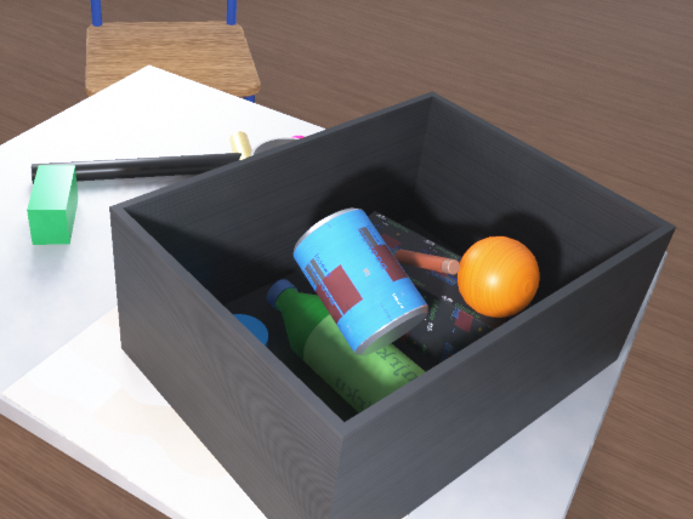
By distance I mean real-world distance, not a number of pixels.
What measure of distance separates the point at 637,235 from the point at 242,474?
41.9 cm

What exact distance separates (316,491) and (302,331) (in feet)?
0.673

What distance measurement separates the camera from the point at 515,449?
752mm

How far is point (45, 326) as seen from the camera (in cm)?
80.1

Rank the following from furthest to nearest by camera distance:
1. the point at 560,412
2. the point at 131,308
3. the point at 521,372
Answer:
the point at 560,412 > the point at 131,308 > the point at 521,372

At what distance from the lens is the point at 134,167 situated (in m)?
1.001

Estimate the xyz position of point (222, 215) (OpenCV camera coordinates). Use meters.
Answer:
(-0.118, -0.042, 0.772)

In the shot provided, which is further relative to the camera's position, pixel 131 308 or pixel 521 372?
pixel 131 308

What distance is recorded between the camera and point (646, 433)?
6.295ft

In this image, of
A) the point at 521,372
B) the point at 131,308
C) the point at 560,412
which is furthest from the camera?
the point at 560,412

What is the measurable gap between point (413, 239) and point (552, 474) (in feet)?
0.856

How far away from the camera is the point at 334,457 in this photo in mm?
540

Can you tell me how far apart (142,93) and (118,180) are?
9.07 inches

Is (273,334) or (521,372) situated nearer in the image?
(521,372)

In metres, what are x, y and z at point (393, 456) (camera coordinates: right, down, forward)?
(0.034, 0.142, 0.594)

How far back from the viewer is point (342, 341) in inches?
28.98

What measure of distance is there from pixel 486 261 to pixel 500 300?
0.036m

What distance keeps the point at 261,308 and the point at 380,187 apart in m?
0.199

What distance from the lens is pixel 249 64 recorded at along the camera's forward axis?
2.153 metres

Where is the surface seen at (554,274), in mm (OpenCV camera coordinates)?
(215, 16, 865)

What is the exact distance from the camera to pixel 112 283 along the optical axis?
862mm

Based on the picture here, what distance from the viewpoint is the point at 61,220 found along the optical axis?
881mm
